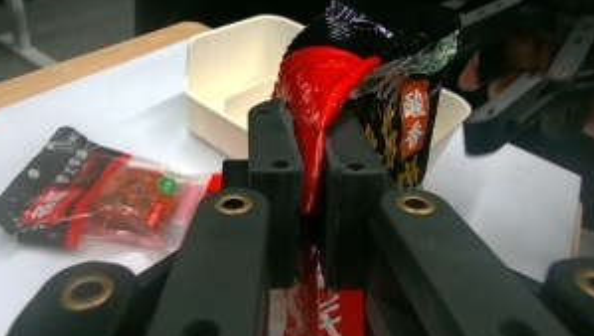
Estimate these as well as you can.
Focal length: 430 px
The estimated depth of the spot at (291, 219) from the camera is 8.2 centimeters.
The range from the camera to the spot at (148, 102) is 45.4 centimeters.
The spot at (551, 247) has a depth from the camera of 40.2 centimeters.
Measured from the camera, the spot at (501, 245) is 39.2 centimeters away.
The depth of the spot at (233, 28) is 42.4 centimeters.
The Euclidean distance from the spot at (330, 175) to the spot at (148, 102) measures 41.5 centimeters.
